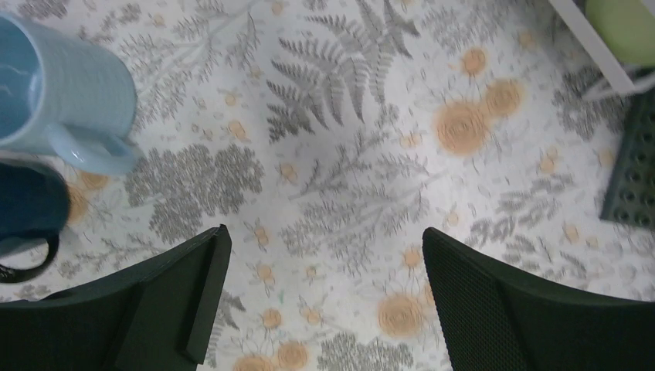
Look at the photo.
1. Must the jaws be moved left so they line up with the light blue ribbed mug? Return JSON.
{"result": true}
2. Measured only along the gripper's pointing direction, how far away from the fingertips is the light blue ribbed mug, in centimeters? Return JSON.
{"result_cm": 12.2}
